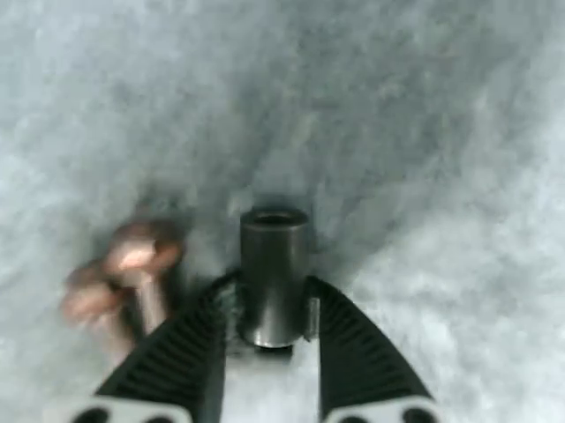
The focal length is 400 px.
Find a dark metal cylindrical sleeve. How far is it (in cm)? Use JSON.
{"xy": [275, 235], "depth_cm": 10.3}
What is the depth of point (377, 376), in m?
0.09
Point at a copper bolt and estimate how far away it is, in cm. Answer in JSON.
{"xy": [91, 303], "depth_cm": 11.6}
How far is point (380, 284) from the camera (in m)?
0.12
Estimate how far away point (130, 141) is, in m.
0.11
